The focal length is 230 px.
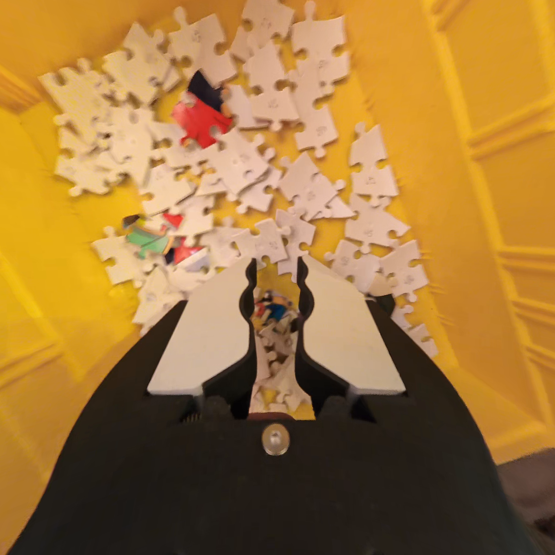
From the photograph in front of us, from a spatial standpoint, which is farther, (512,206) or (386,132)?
(386,132)

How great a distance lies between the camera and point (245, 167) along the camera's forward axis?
13.3 centimetres

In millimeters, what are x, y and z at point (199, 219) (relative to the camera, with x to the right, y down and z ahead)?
(-47, -35, 140)

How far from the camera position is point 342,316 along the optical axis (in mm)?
86

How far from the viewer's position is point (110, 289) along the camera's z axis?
14.9 cm

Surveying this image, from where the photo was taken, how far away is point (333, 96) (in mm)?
131

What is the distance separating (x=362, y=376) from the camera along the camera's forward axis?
6.5cm

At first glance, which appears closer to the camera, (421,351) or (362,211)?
(421,351)

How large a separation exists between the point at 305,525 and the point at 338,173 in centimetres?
14.7

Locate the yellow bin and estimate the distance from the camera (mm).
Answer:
(480,150), 89 mm

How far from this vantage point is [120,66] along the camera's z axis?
0.410ft

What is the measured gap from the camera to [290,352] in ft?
0.513

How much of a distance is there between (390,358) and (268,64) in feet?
0.502

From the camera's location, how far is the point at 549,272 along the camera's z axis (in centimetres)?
8.4

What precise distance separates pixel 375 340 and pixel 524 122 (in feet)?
0.272

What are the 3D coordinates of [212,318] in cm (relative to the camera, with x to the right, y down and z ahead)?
(-2.4, 1.5, 8.5)

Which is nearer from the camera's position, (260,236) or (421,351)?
(421,351)

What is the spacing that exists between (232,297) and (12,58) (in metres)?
0.160
